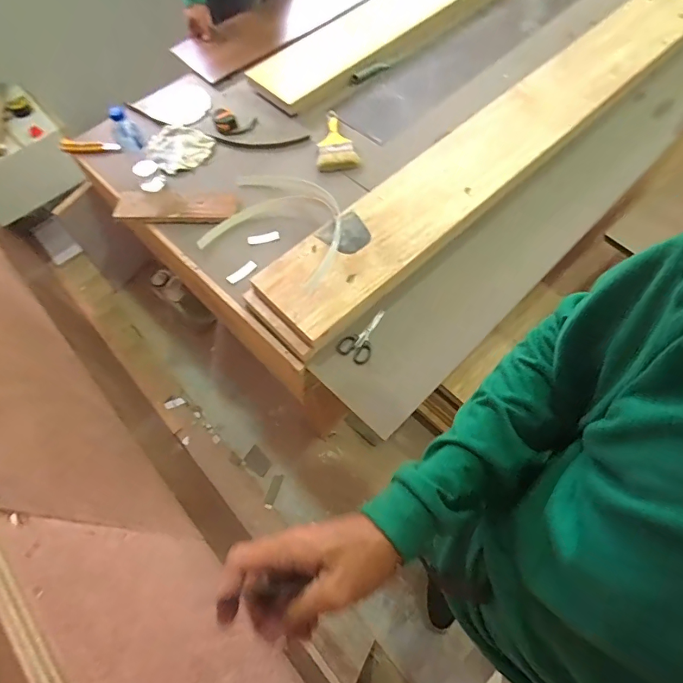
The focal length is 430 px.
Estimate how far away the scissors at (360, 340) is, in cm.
92.5
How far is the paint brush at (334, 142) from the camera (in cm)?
117.8
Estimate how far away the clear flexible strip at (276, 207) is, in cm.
101.3
